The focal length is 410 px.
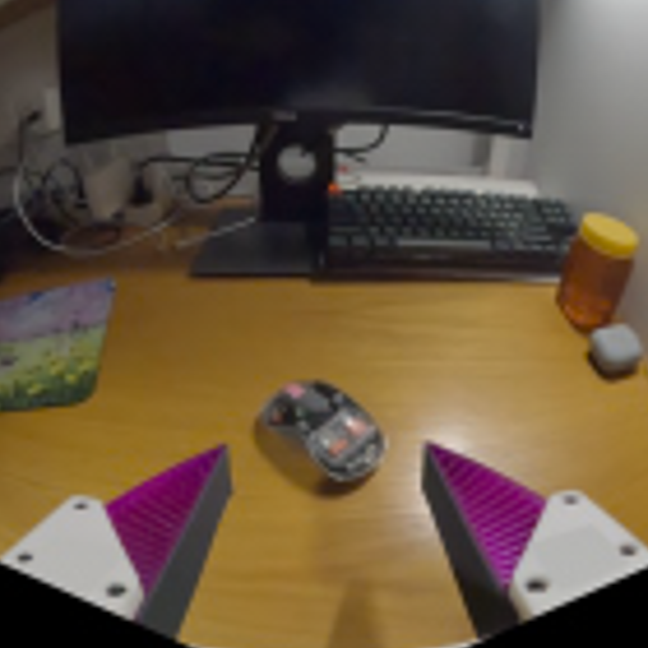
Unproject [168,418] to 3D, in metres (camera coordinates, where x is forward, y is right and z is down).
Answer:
(0.317, -0.130, 0.081)

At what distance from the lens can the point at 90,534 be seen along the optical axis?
0.085m

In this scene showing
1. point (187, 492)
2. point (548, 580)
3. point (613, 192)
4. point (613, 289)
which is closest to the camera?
point (548, 580)

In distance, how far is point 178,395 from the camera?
0.337 metres

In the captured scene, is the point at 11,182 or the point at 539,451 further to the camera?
the point at 11,182

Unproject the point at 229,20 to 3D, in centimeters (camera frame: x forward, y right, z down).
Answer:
(31.8, -9.9, -30.6)

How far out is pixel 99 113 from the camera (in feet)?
1.195

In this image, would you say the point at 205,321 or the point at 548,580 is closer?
the point at 548,580

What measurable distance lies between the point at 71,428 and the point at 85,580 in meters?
0.290

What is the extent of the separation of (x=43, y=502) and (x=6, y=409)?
124 mm

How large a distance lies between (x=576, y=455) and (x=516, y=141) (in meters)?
0.574

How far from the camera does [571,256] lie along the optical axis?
39.9 centimetres

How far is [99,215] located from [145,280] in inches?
7.23

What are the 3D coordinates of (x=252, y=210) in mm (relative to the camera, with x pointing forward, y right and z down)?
(601, -111, -174)

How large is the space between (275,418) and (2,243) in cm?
68.0

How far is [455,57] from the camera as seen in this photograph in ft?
1.121

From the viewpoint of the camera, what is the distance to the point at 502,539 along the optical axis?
3.45 inches

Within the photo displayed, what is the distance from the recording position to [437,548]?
9.16 inches

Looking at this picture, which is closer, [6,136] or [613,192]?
[613,192]

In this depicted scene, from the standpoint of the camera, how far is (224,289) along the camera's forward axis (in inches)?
18.22

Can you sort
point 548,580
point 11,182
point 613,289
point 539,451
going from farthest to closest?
1. point 11,182
2. point 613,289
3. point 539,451
4. point 548,580

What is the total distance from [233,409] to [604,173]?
0.521 m

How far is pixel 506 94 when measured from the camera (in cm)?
36.1
